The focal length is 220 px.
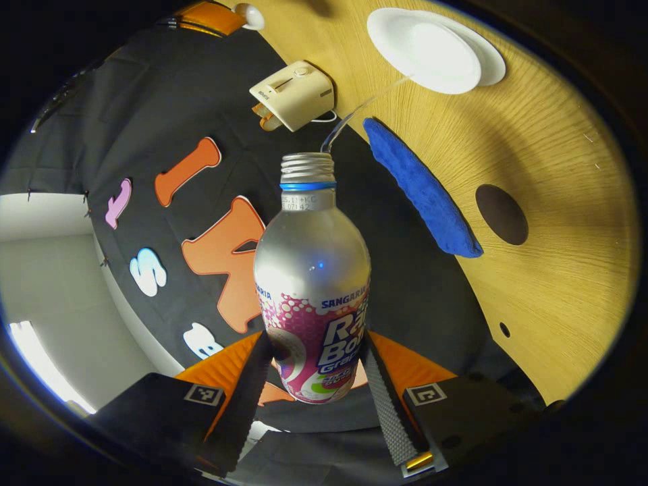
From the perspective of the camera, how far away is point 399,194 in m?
0.515

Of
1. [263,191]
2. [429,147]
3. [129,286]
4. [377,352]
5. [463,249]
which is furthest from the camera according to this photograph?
[129,286]

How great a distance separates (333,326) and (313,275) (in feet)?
0.102

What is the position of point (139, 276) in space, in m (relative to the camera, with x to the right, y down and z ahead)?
(-0.832, 0.169, 0.701)

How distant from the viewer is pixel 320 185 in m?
0.091

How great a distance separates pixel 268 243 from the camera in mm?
94

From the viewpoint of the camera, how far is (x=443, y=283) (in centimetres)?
50.1

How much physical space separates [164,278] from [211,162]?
523 millimetres

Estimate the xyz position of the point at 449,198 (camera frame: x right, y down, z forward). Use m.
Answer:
(0.185, -0.074, 0.275)

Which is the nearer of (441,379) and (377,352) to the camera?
(441,379)

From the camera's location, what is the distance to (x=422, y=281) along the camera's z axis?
1.678 feet

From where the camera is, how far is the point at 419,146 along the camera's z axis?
0.247 meters

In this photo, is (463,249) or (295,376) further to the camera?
(463,249)

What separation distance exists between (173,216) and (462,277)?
96.0cm

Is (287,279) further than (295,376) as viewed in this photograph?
No

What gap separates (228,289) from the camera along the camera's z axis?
1.946 feet

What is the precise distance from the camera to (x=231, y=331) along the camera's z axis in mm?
594

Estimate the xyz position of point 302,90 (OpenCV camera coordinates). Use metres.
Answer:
(-0.038, -0.348, 0.328)

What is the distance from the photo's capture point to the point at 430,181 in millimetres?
286

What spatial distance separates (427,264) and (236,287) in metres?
0.536

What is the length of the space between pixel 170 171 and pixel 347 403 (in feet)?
3.774

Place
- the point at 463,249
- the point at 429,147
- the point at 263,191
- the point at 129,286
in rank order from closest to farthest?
the point at 429,147
the point at 463,249
the point at 263,191
the point at 129,286
